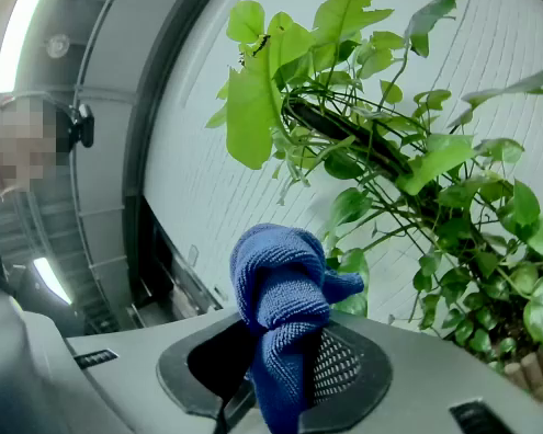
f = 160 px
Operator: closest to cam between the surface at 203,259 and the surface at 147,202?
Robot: The surface at 203,259.
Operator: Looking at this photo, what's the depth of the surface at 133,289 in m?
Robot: 2.92 meters.
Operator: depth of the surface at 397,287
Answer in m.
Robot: 0.70 meters.
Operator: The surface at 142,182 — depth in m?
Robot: 2.14 meters.
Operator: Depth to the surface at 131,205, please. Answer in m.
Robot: 2.18 meters.
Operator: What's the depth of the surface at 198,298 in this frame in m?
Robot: 2.21 meters.
